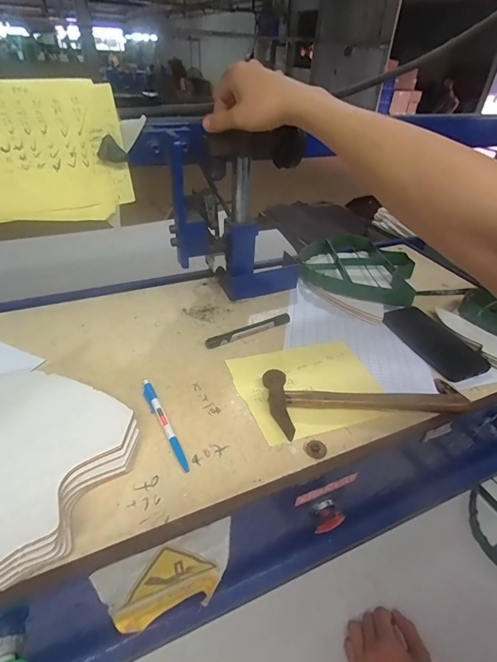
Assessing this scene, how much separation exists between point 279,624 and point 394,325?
1.614 feet

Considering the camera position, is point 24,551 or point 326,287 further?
point 326,287

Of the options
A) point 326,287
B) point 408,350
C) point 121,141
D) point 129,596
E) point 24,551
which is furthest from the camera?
point 326,287

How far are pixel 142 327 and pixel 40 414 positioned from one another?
221 millimetres

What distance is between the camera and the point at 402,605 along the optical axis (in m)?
0.555

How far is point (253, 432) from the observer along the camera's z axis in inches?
16.70

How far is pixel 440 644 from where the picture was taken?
522 mm

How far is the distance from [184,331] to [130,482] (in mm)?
248

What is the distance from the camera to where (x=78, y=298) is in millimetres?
625

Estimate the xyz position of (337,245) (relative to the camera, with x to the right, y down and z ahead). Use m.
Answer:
(0.210, -0.204, 0.861)

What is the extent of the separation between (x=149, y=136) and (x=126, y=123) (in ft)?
0.103

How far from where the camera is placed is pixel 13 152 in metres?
0.448

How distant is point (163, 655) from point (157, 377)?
1.231 feet

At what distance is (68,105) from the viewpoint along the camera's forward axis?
0.441 m

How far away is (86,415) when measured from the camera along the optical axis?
373 mm

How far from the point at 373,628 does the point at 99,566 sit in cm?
41.3

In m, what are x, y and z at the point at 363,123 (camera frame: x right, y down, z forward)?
(0.110, -0.198, 0.346)

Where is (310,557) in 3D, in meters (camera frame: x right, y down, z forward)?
(0.084, 0.308, 0.494)

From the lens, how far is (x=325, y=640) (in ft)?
1.752

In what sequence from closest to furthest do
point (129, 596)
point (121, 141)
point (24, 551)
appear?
point (24, 551) < point (129, 596) < point (121, 141)

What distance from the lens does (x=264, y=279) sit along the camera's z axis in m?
0.648

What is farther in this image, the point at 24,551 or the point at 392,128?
the point at 392,128
